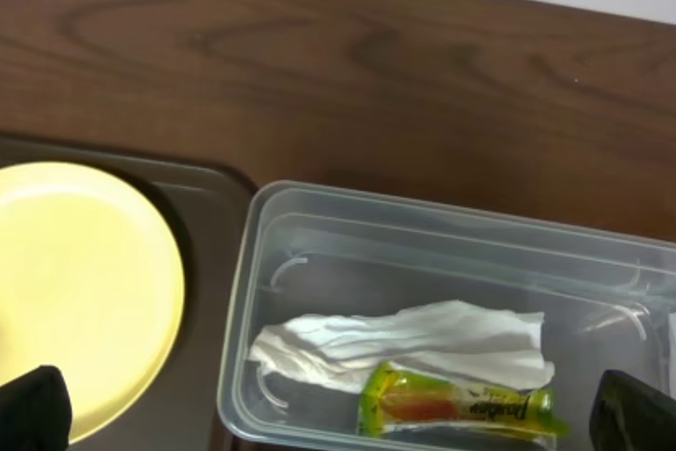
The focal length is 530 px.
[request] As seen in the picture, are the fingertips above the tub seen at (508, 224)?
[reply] No.
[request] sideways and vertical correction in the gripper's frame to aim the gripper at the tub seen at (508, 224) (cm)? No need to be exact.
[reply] Right: 10 centimetres, down: 5 centimetres.
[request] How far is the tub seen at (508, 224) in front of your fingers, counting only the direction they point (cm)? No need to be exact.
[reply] About 20 centimetres.
